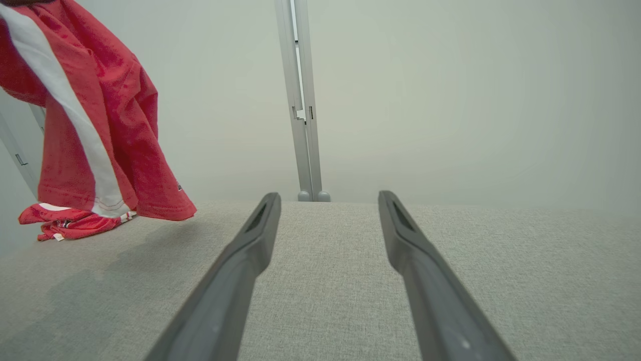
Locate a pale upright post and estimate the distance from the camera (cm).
300,100, 68.7 cm
